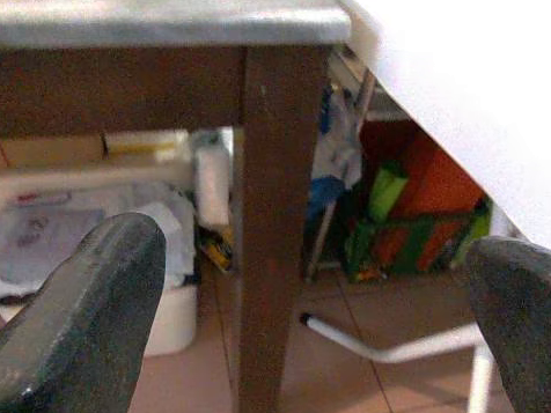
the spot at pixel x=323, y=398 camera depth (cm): 83.2
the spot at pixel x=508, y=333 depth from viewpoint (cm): 8.3
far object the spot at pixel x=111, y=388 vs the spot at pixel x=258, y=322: spot at pixel x=258, y=322
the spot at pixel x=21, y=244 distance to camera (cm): 73.6
